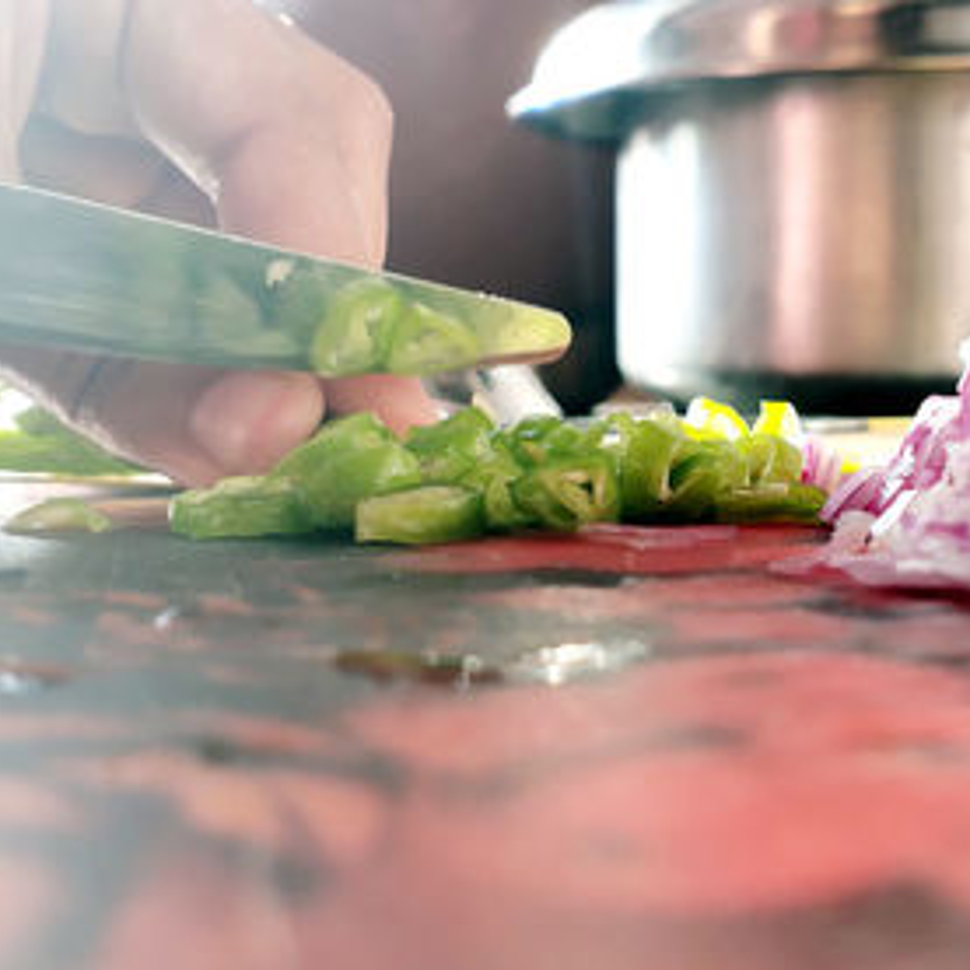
[INFO] point-to-point distance the green chili slice at pixel 421,516–point 863,110: 19.3 cm.
[INFO] lens-to-green chili slice at pixel 421,516 distance: 28.3 cm.
[INFO] point 103,323 camera distance: 29.4 cm.
[INFO] depth reading for point 656,71: 46.6 cm.
[INFO] depth excess of point 863,110 over point 264,435: 13.0 cm.
[INFO] distance point 656,71 to point 103,323: 19.1 cm.
